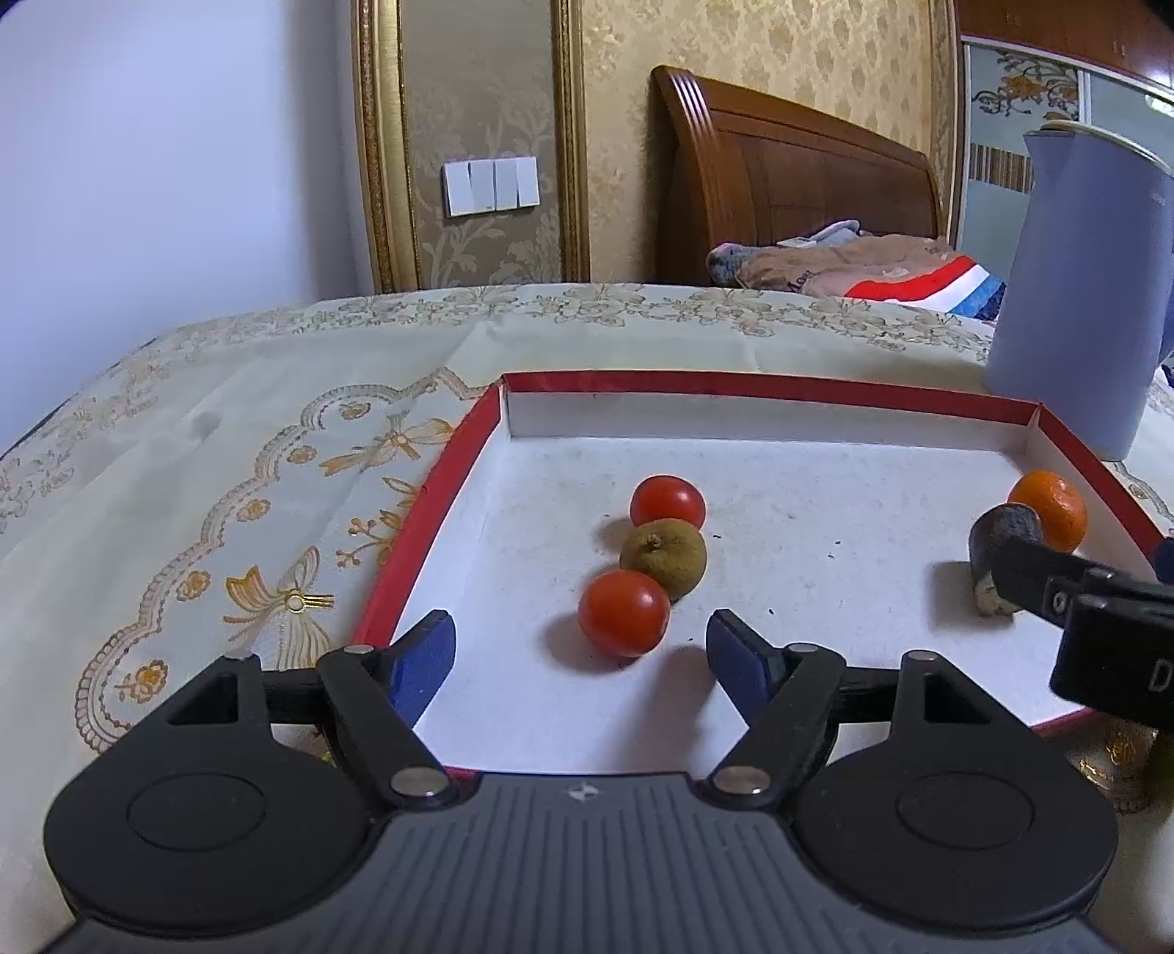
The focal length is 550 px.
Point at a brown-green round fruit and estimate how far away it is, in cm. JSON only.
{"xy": [665, 552], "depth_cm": 17.4}
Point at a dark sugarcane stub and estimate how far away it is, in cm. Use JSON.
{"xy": [1002, 544], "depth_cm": 15.5}
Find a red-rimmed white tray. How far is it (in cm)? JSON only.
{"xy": [470, 470], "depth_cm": 22.3}
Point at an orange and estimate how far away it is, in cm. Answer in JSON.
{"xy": [1050, 508], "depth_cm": 17.1}
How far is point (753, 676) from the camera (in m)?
0.107
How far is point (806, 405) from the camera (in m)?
0.259
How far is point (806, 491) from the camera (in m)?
0.234
